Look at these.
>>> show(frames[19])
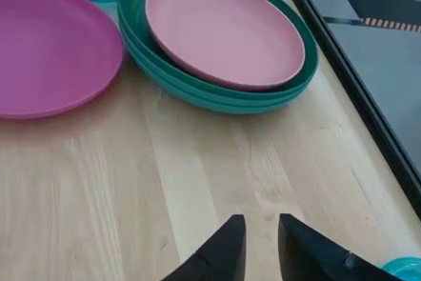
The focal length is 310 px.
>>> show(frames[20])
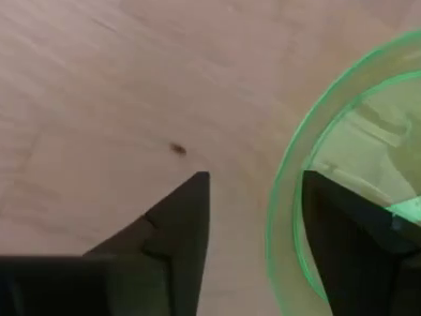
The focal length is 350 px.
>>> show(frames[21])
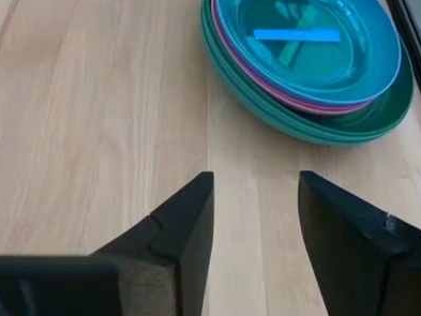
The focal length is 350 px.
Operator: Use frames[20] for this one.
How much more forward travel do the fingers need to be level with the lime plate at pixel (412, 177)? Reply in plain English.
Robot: Roughly 54 mm ahead of the tips.
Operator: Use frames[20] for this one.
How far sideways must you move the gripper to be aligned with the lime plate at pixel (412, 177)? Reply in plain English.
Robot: Roughly 83 mm to the right.
